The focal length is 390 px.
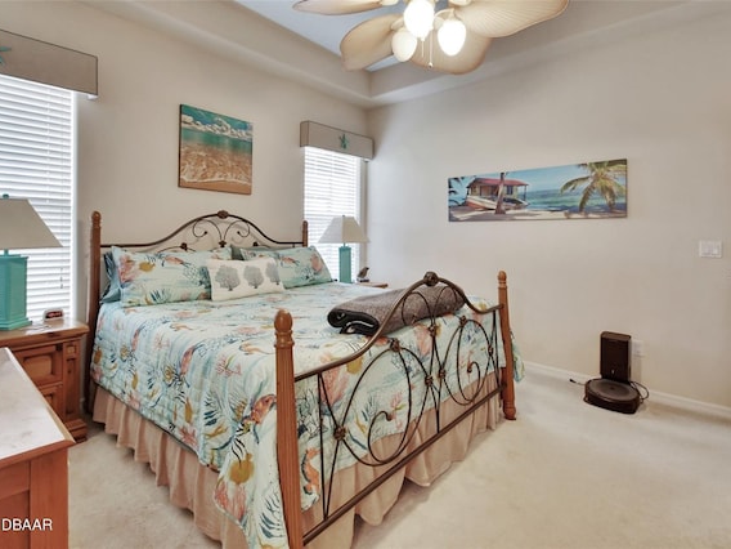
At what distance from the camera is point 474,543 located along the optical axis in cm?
155

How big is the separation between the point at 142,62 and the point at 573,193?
3523 mm

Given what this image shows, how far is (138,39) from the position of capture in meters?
2.82

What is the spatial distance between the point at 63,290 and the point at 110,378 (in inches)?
32.7

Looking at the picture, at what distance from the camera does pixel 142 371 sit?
1.91 metres

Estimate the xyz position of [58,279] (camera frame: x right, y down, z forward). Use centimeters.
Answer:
(-205, 3, 256)

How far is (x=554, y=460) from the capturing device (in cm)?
212

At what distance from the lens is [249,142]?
350 cm

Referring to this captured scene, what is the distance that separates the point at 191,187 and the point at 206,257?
707mm

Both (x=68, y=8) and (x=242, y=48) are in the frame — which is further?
(x=242, y=48)

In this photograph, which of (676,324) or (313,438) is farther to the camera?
(676,324)

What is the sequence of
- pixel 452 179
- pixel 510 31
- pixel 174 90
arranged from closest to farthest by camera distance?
1. pixel 510 31
2. pixel 174 90
3. pixel 452 179

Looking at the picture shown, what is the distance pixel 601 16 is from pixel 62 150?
388cm

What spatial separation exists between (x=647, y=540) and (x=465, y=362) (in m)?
1.02

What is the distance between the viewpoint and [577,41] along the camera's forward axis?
3.03 m

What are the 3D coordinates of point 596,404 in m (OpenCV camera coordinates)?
(1.66, 0.93, 2.80)

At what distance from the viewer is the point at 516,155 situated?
3536 mm

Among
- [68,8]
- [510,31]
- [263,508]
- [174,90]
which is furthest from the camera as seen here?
[174,90]

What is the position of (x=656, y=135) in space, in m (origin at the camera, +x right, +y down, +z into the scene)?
(2.14, -1.02, 2.86)

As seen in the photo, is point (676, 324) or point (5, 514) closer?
point (5, 514)

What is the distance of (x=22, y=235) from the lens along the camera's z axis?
2016 mm

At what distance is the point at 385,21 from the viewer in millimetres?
2132

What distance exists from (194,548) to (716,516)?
221 centimetres
